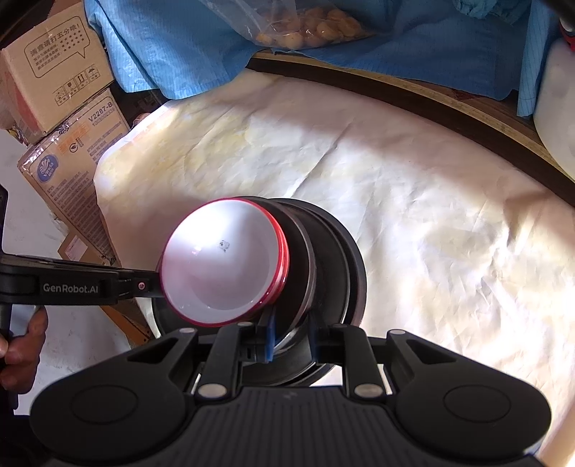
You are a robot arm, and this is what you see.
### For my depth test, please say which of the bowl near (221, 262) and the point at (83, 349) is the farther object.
Of the bowl near (221, 262) and the point at (83, 349), the one with the larger depth is the point at (83, 349).

